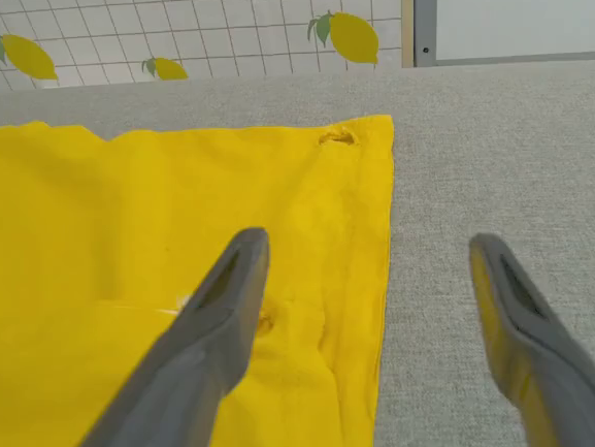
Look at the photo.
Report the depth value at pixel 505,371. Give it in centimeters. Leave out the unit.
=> 8.2
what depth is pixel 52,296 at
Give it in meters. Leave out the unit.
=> 0.215
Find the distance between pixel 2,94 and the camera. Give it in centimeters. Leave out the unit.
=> 41.2
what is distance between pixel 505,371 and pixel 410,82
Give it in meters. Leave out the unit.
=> 0.300
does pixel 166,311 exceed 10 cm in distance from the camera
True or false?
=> True
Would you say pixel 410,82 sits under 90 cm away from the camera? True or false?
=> True
